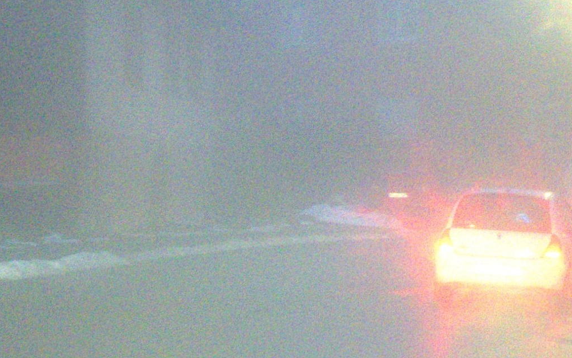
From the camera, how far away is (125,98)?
33.4 meters

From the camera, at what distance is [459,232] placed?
2234 centimetres

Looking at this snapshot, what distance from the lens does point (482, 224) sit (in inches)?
873

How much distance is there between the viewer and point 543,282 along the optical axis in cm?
2193

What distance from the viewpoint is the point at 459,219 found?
2231 centimetres

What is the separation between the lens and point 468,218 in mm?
22325

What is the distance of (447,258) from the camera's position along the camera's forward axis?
22189 mm

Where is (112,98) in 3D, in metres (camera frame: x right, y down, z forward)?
(-2.95, -1.37, 32.89)

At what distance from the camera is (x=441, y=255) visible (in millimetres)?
22326

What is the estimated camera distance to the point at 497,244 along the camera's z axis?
22122 millimetres

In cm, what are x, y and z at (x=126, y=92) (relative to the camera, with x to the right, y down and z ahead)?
(-277, -149, 3355)
